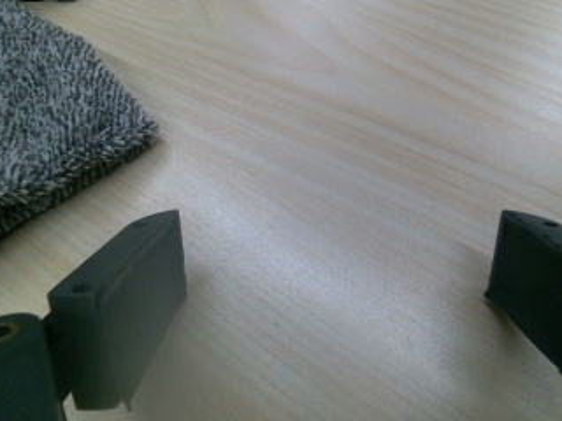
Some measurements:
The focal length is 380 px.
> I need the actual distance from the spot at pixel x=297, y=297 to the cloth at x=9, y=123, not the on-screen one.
9.4 cm
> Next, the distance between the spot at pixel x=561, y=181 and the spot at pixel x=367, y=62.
7.7 cm
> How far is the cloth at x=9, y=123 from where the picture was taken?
11.1 cm
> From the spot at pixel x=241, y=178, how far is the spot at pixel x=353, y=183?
3.5 cm
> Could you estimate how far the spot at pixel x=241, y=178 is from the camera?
12.0 cm
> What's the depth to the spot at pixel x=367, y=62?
14.2 cm
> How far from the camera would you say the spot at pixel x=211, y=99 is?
13.7 cm
